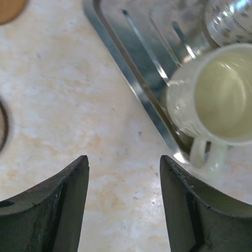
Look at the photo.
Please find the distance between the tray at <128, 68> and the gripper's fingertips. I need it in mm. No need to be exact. 159
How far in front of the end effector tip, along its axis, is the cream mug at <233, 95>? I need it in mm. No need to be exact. 128
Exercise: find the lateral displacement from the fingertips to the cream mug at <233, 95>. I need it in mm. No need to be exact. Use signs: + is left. -130
